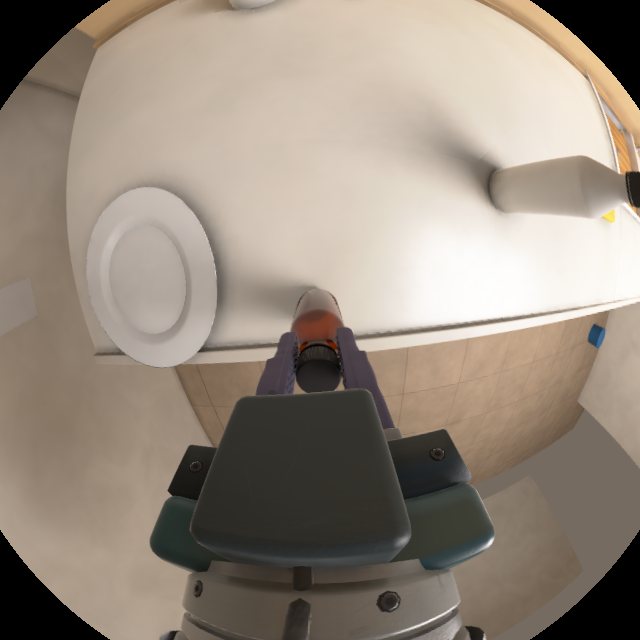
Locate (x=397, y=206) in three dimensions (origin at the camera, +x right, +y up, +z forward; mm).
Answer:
(90, 131, 234)

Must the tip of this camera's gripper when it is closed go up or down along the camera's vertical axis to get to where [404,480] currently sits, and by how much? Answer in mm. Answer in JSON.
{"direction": "down", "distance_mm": 24}

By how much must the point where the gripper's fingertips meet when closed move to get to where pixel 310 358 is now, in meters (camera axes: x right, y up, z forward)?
(-0.003, -0.008, -0.034)

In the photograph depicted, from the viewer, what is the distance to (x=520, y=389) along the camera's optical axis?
1524 millimetres

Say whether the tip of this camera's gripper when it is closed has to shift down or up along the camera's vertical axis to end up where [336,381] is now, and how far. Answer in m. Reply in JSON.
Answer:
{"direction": "down", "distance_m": 0.023}

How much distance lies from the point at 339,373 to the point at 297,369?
0.082ft

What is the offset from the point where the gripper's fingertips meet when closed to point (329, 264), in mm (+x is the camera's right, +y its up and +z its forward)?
(13, 78, 91)

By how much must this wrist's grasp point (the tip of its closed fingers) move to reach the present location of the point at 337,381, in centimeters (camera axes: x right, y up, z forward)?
(1.3, -2.3, -3.1)

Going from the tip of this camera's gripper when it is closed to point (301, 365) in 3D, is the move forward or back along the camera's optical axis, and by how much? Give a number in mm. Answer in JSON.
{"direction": "back", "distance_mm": 35}

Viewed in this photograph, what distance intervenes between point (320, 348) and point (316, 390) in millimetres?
27

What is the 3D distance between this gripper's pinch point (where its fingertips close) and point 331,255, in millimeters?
125

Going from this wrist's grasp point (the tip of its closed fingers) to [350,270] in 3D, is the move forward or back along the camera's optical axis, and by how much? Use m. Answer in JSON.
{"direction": "forward", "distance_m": 0.094}

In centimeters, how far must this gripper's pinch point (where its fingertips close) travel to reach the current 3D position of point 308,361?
3.8

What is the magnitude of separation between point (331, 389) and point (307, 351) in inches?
1.11

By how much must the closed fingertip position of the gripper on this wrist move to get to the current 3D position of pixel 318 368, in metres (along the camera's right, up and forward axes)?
(0.001, -0.014, -0.035)

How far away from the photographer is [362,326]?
0.287 m

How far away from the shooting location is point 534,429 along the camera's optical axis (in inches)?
72.17

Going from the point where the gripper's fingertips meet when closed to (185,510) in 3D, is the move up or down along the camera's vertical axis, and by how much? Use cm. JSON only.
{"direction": "down", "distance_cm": 3.2}

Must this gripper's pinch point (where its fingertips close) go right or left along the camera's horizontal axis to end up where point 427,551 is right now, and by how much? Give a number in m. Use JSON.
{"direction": "right", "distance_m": 0.023}

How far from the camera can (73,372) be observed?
1.793 feet
